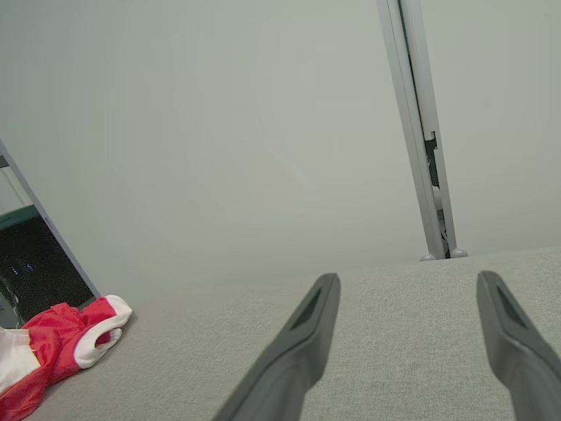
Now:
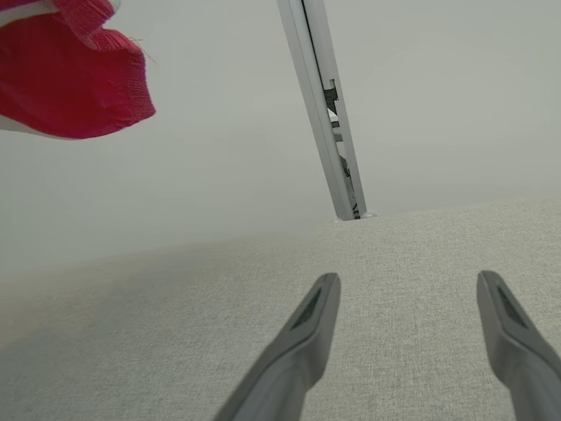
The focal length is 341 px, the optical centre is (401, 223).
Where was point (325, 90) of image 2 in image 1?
[426, 141]
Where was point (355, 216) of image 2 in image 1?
[446, 252]
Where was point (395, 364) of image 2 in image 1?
hidden
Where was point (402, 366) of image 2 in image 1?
hidden
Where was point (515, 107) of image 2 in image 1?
out of view
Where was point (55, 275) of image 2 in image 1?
[212, 297]
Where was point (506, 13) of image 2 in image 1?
out of view
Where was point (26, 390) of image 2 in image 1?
[217, 390]
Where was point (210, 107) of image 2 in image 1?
[327, 158]
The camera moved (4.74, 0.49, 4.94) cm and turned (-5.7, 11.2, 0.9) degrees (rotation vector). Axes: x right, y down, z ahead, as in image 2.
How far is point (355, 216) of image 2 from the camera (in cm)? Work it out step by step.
In image 1: (446, 252)
Lens distortion: small
Corrected for the turn = (446, 252) rotated by (5.7, -11.2, -0.9) degrees = (379, 218)
Parallax in x = 379 − 355 = 24 px
Pixels from centre = 379 − 401 = -22 px
Depth = (focal length × move right − pixels from centre × move ahead) ÷ parallax = (341 × 4.74 − (-22) × 4.94) ÷ 24 = (1616.34 − (-108.68)) ÷ 24 = 1725.02 ÷ 24 = 71.9 cm
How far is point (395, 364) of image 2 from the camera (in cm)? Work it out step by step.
In image 1: hidden, so can't triangulate
Estimated depth ≈ 21.1 cm
